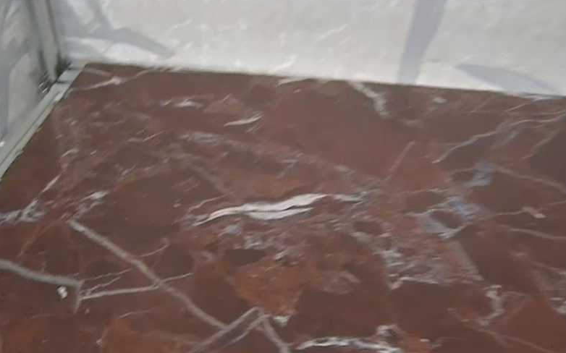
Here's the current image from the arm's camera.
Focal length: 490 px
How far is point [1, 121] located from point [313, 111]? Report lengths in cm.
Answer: I'd say 32.5 cm.
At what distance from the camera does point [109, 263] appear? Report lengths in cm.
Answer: Close to 30.8 cm.
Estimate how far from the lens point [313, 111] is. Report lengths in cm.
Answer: 46.6 cm.
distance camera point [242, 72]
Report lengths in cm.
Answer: 55.6 cm from the camera.
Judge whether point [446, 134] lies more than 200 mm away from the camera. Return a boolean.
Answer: true
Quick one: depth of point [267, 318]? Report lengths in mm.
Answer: Around 293 mm.
